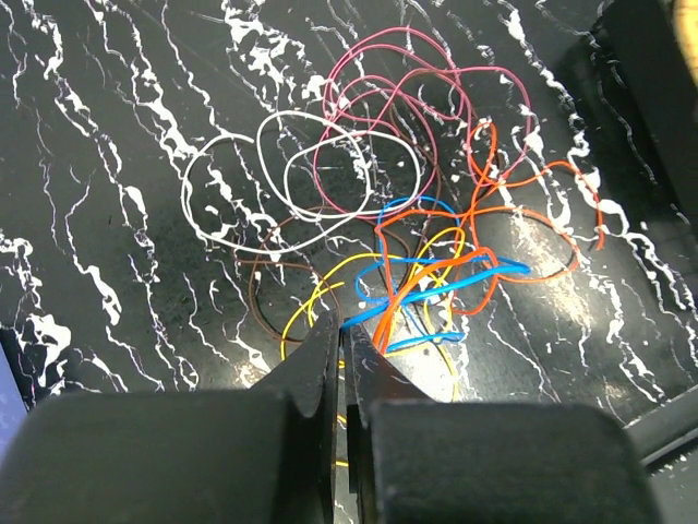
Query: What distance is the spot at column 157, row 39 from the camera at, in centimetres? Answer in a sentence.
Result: The distance from the camera to the spot at column 157, row 39 is 36.9 centimeters.
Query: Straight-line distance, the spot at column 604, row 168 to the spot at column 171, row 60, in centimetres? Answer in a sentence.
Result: The segment joining the spot at column 604, row 168 and the spot at column 171, row 60 has a length of 39.5 centimeters.
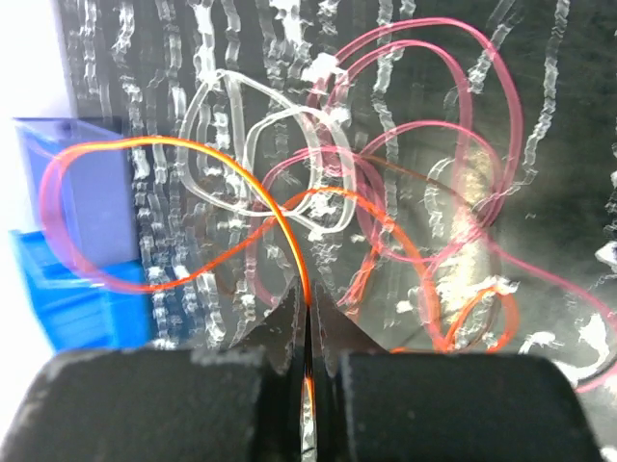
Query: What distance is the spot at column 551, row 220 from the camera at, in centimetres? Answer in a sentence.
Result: The distance from the camera to the spot at column 551, row 220 is 15.7 centimeters.
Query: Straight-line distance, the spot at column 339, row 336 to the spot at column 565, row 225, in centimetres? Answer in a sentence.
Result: The segment joining the spot at column 339, row 336 and the spot at column 565, row 225 has a length of 12.2 centimeters.
